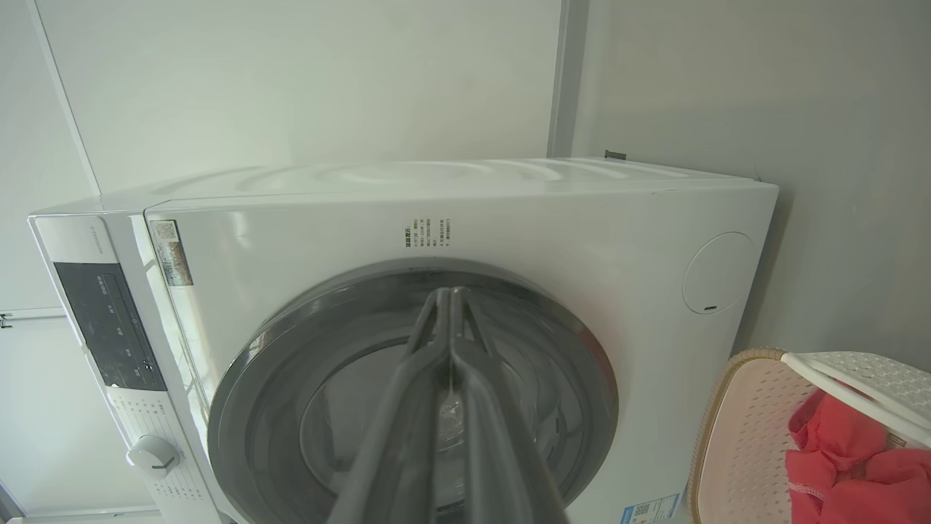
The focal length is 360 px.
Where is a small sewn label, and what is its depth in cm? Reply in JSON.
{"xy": [428, 231], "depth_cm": 37.2}
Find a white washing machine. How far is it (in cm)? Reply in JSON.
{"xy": [247, 277], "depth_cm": 36.1}
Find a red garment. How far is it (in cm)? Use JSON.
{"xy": [845, 488], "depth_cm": 31.5}
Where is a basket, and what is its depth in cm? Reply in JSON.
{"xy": [738, 492], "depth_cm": 42.4}
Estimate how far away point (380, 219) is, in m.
0.361
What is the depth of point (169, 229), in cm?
33.5
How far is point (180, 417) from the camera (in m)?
0.458
